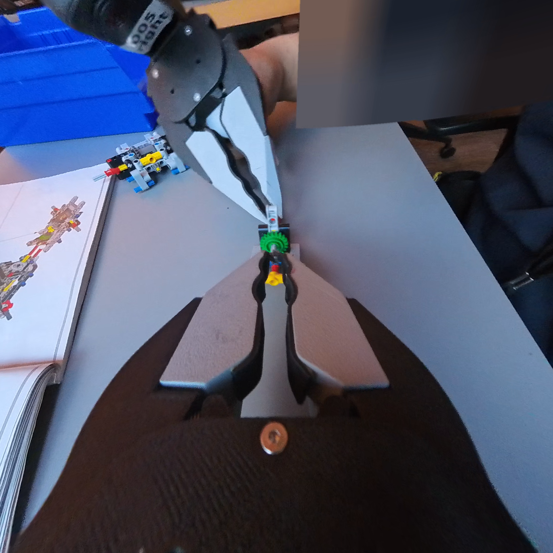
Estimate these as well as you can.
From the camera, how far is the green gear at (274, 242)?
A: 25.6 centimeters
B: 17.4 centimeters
B
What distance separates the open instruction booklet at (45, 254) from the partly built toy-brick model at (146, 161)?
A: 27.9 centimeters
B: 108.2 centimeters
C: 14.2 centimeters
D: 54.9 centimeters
C
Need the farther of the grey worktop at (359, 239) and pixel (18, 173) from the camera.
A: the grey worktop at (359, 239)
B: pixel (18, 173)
B
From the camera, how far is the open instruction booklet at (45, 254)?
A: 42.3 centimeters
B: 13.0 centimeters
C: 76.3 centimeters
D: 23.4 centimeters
D
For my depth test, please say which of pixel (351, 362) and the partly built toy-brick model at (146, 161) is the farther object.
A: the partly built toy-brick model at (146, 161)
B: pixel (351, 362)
A
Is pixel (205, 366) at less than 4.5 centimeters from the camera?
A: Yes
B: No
B
